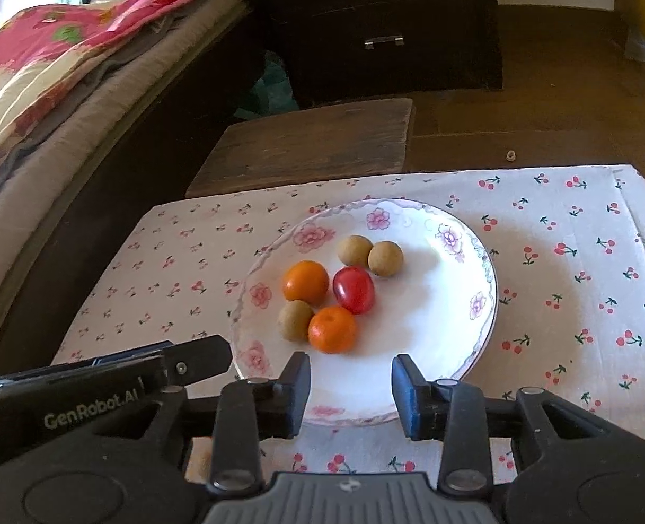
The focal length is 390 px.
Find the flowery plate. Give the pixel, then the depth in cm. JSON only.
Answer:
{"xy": [473, 327], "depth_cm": 22.4}

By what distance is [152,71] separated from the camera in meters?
0.54

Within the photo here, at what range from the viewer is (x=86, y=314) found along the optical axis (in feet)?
1.26

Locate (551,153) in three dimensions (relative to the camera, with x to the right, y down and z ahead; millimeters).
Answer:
(452, -221, 672)

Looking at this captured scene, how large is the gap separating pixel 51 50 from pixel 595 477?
836mm

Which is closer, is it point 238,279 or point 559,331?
point 559,331

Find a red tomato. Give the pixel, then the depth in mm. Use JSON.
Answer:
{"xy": [354, 290], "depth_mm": 269}

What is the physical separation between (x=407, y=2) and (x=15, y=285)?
887mm

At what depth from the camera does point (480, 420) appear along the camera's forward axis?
0.240 feet

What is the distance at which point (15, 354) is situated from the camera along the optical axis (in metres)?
0.33

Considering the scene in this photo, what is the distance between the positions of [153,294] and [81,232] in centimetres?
16.2

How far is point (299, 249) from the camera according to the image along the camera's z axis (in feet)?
1.05

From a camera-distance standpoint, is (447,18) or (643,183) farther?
(447,18)

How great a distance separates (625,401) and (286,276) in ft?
0.81

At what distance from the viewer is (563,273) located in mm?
247

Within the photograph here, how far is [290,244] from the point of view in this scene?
1.048 feet

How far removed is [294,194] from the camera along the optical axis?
1.315 feet

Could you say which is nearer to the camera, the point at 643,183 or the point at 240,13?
the point at 643,183

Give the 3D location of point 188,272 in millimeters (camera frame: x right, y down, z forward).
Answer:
(-134, 10, 380)
